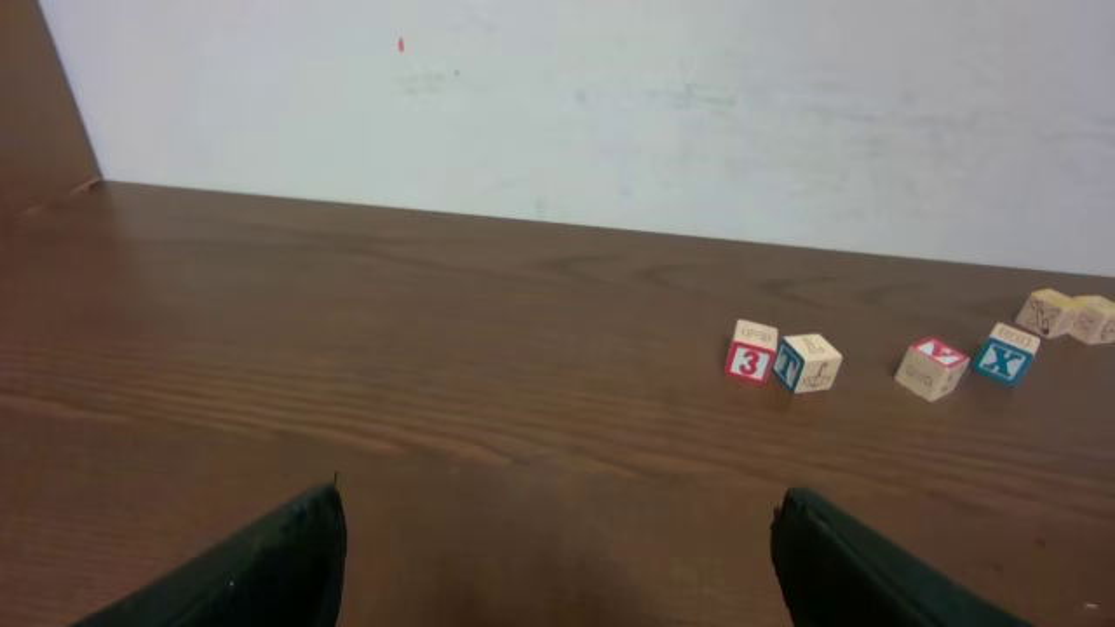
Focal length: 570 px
Drawing a vertical divider line midway between the red-faced cube at pixel 753,349 and the blue-faced cube at pixel 1004,359, which side of it is the red-faced cube at pixel 753,349 on, left or right?
Answer: left
Coming at the red-faced cube at pixel 753,349 from the same side as the blue-faced cube at pixel 1004,359: is that the left or right in the camera image?
Answer: right
